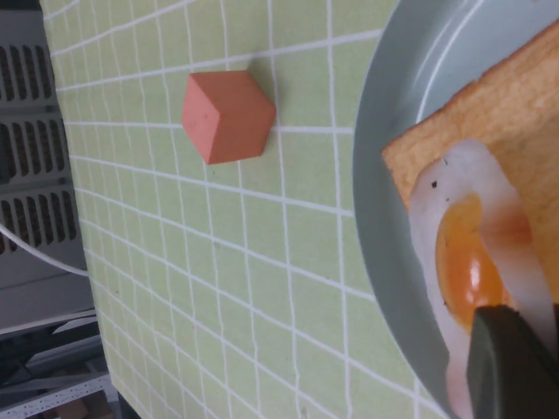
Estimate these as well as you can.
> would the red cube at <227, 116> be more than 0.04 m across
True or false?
True.
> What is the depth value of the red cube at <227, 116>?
0.271 m.
